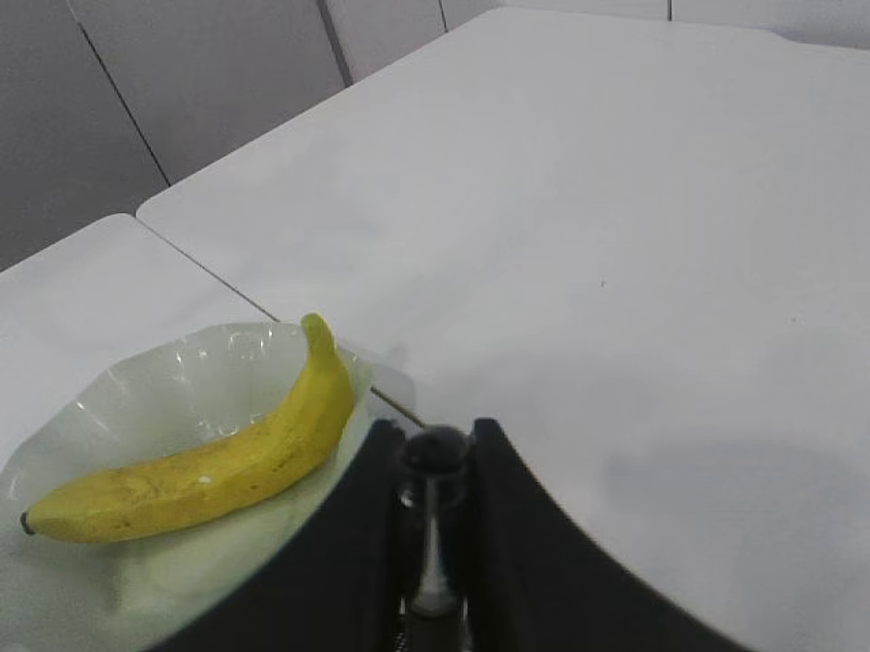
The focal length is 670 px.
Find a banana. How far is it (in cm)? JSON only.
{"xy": [182, 489], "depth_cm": 37.2}
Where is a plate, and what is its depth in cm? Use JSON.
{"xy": [71, 596], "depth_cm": 34.5}
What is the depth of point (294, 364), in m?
0.416
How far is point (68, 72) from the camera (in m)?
1.167
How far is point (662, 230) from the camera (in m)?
0.510
